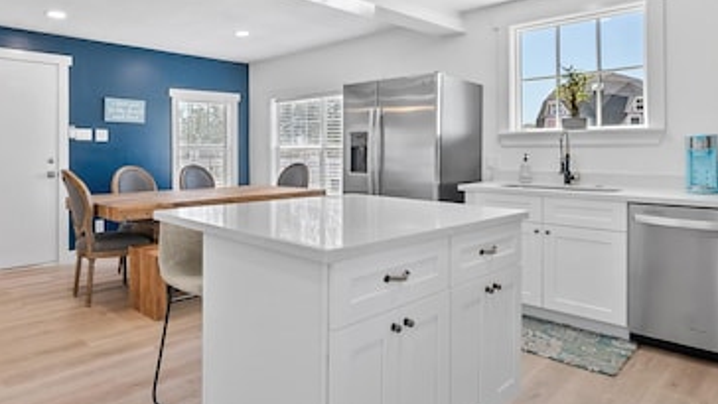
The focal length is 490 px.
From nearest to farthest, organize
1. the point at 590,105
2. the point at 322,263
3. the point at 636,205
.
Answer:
the point at 322,263 < the point at 636,205 < the point at 590,105

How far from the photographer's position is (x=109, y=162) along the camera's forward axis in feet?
16.6

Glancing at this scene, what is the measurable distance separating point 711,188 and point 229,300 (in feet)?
9.91

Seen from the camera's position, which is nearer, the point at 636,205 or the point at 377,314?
the point at 377,314

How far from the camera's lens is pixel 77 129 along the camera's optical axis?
4732 millimetres

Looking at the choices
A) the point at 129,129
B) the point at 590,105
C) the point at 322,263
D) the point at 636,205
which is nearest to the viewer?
the point at 322,263

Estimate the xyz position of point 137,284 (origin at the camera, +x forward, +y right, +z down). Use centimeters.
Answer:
(353, -167, 62)

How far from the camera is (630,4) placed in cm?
358

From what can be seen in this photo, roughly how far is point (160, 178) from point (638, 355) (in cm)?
472

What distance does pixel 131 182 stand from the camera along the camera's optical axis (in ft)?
16.2

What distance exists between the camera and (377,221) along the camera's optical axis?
1862mm

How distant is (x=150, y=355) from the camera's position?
277 cm

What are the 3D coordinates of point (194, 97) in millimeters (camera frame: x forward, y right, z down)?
(5775, -2086, -1312)

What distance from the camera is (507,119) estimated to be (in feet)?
13.7

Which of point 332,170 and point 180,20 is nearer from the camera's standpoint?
point 180,20

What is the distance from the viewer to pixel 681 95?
137 inches

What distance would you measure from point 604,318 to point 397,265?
228 centimetres

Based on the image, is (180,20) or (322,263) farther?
(180,20)

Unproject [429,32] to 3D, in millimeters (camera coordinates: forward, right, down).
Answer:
(4398, 598, -1539)

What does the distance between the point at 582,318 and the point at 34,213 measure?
188 inches

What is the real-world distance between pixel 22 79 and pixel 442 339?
15.2 feet

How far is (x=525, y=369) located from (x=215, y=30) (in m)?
3.81

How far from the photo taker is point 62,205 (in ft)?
15.4
